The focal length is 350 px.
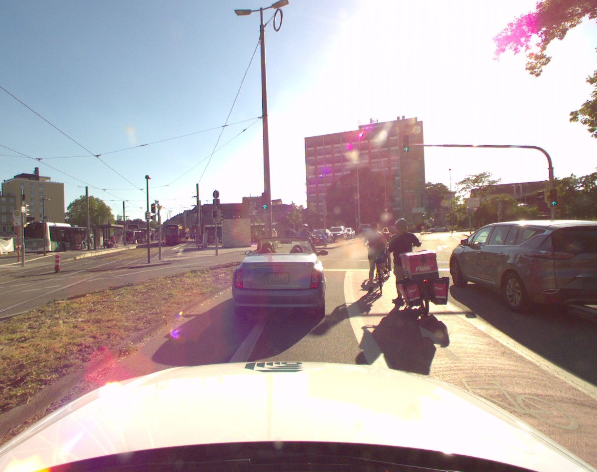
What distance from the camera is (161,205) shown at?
2133 cm

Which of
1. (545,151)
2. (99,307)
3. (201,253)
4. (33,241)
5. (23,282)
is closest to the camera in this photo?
(99,307)

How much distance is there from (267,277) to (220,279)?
463 cm

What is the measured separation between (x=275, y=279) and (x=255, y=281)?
35 cm

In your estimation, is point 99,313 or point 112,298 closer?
point 99,313

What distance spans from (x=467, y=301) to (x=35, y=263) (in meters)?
25.1

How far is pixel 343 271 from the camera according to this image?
12.7 metres

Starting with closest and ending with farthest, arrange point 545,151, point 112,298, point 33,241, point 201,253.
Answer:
point 112,298 → point 545,151 → point 201,253 → point 33,241

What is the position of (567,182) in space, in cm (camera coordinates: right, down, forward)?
(5874, -1182, 8300)

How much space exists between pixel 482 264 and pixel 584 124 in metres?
8.23

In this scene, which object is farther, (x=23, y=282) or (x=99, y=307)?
(x=23, y=282)

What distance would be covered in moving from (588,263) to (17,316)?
9483 mm

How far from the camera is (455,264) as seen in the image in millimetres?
9723

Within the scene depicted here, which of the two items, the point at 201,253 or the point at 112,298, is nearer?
the point at 112,298

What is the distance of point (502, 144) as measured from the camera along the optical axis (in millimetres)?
17659

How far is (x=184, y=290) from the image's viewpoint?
817 cm

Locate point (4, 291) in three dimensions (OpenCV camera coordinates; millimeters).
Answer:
(-9142, 1704, 10102)

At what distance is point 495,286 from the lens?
743 cm

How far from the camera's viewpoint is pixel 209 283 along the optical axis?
30.9 ft

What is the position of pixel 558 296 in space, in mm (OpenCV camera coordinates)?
(4021, 917, 5901)

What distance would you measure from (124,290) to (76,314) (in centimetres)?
243

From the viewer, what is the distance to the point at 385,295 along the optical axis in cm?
831

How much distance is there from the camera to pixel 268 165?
54.1 ft
